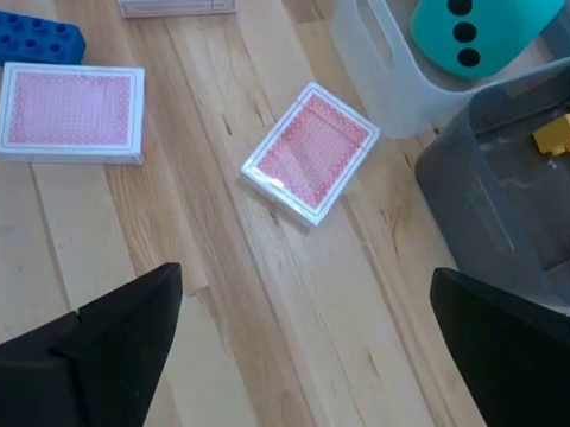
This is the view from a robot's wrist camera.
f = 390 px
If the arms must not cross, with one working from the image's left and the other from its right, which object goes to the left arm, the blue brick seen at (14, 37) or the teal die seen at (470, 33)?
The blue brick
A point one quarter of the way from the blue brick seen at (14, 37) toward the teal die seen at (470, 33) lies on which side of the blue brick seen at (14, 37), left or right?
Right
